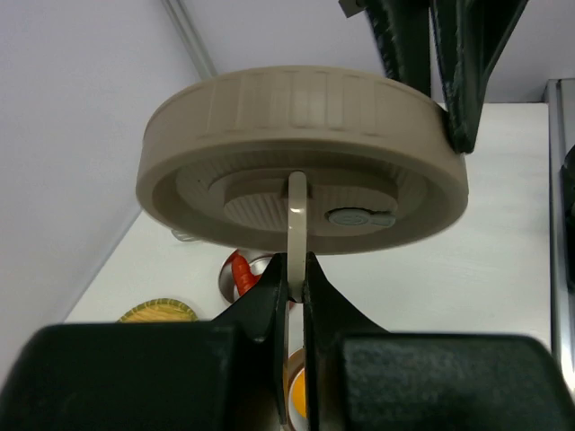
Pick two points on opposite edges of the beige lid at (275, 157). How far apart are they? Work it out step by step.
True size ≈ 9.6 cm
Endpoints: (142, 151), (465, 167)
Apparent size = √((465 − 142)² + (167 − 151)²) = 323 px
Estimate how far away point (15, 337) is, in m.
0.547
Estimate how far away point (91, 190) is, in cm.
63.3
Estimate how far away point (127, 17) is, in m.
0.658
